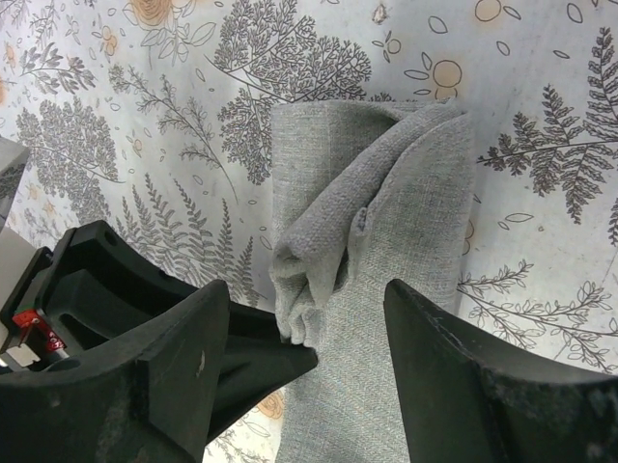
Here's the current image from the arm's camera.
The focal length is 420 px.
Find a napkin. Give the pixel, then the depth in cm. <378, 193>, 14.7 cm
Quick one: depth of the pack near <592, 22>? I don't see the pack anywhere in the frame.
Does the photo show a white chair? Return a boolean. false
